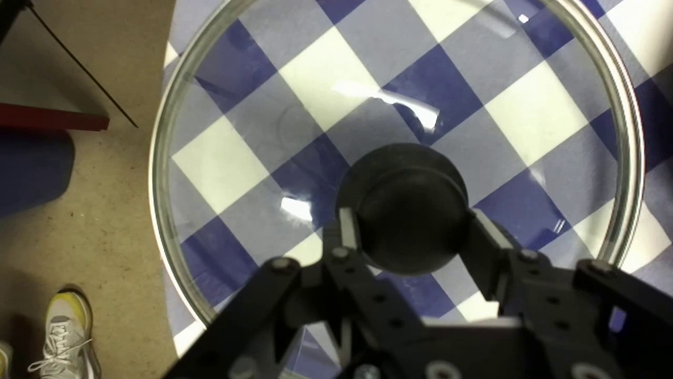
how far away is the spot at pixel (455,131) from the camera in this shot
8.8 in.
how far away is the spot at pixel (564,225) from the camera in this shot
9.0 in.
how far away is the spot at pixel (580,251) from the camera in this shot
9.1 in.
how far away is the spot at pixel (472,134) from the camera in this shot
8.8 in.
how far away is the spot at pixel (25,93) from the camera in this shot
38.7 in.
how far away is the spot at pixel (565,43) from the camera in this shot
8.5 in.
